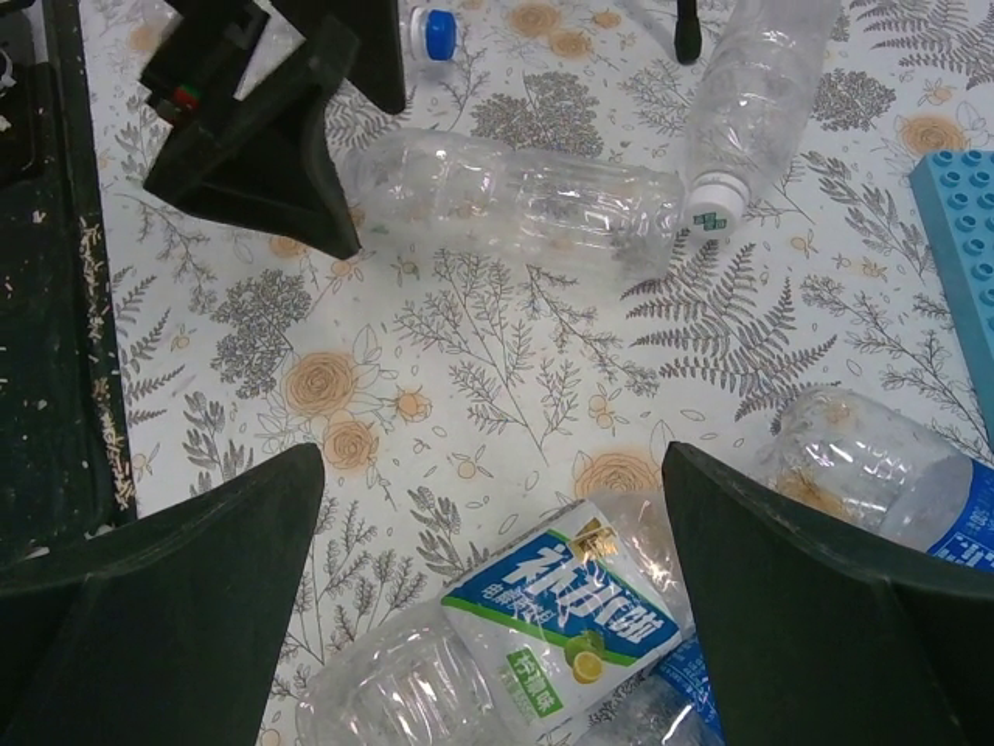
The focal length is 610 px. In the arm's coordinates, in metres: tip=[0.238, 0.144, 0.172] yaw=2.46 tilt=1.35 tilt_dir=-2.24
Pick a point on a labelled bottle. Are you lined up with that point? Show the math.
Labelled bottle: pixel (847, 457)
Where the gripper would land, going straight down: (506, 546)
Error right in the picture ≈ 0.135 m
Error up in the picture ≈ 0.032 m
Picture right, in the arm's axes = (cos(yaw), sin(yaw)) = (cos(2.46), sin(2.46)) = (-0.777, 0.630)
Picture up, in the arm's axes = (-sin(yaw), cos(yaw)) = (-0.630, -0.777)
Move = error right × picture right + error up × picture up = 0.135 × (-0.777, 0.630) + 0.032 × (-0.630, -0.777) = (-0.125, 0.060) m
New position = tip + move = (0.238, 0.144) + (-0.125, 0.060) = (0.113, 0.204) m
Length of the move = √((-0.125)² + 0.060²) = 0.139 m
Lined up (within 0.02 m)? 0.139 ≥ 0.02, so no
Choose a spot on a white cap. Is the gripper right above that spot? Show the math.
White cap: pixel (719, 195)
Where the gripper would land, going straight down: (506, 546)
Error right in the picture ≈ 0.112 m
Error up in the picture ≈ 0.182 m
Picture right, in the arm's axes = (cos(yaw), sin(yaw)) = (cos(2.46), sin(2.46)) = (-0.777, 0.630)
Picture up, in the arm's axes = (-sin(yaw), cos(yaw)) = (-0.630, -0.777)
Move = error right × picture right + error up × picture up = 0.112 × (-0.777, 0.630) + 0.182 × (-0.630, -0.777) = (-0.202, -0.071) m
New position = tip + move = (0.238, 0.144) + (-0.202, -0.071) = (0.036, 0.073) m
Length of the move = √((-0.202)² + (-0.071)²) = 0.214 m
Lined up (within 0.02 m)? 0.214 ≥ 0.02, so no
